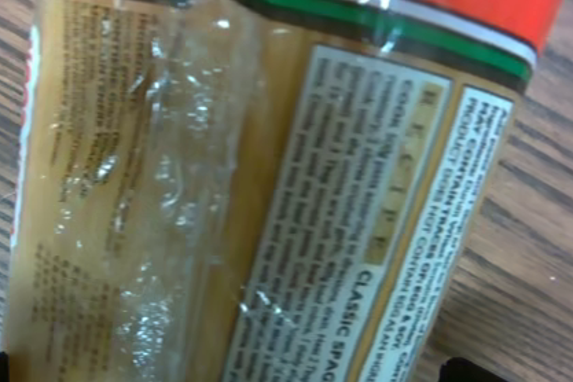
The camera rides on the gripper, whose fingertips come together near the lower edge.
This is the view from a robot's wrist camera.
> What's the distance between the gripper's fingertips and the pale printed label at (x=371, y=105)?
approximately 6.4 centimetres
